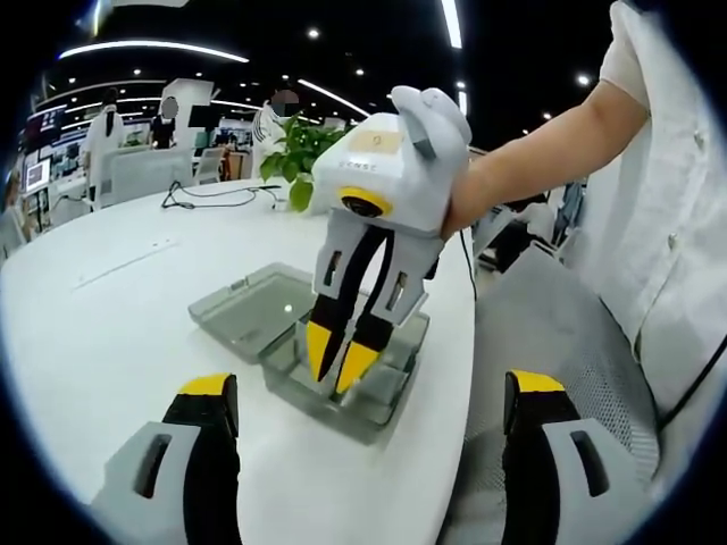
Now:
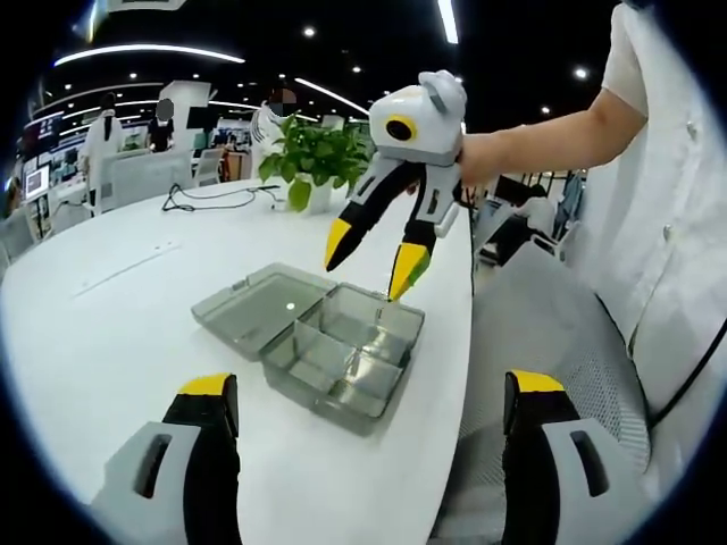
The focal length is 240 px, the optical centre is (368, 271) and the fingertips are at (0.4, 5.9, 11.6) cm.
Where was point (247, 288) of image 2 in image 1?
[246, 288]
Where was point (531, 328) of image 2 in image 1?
[534, 332]
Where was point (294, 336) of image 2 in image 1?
[295, 338]
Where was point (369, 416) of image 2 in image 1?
[374, 422]
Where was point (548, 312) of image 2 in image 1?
[550, 317]
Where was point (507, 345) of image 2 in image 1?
[510, 349]
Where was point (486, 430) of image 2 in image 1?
[490, 435]
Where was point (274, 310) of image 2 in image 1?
[272, 312]
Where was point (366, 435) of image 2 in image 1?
[370, 442]
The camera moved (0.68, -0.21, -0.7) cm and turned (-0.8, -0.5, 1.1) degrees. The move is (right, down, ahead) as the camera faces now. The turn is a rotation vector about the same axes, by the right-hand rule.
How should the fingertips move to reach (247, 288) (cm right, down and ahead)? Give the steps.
Same point in image 1: (246, 288)
Lens distortion: small
Corrected for the turn = (246, 288) rotated by (0.8, 0.5, -1.1) degrees = (249, 287)
Disparity in x = 249 − 247 = 2 px, too small to triangulate
Estimated depth ≈ 29.1 cm
Right of the camera ≈ -16.2 cm
Down from the camera ≈ 2.4 cm
From the fingertips = (right, down, depth) − fingertips = (-16.2, 2.4, 29.1) − (0.4, 5.9, 11.6) = (-16.6, -3.5, 17.5) cm
Would closing now pinch that exact spot? no
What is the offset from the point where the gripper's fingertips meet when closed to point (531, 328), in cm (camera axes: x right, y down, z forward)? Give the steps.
Same point in image 1: (534, 332)
Lens distortion: too large to triangulate
Estimated depth ≈ 25.1 cm
Right of the camera ≈ 20.9 cm
Down from the camera ≈ 7.4 cm
From the fingertips = (right, down, depth) − fingertips = (20.9, 7.4, 25.1) − (0.4, 5.9, 11.6) = (20.5, 1.5, 13.5) cm
Would closing now pinch that exact spot? no
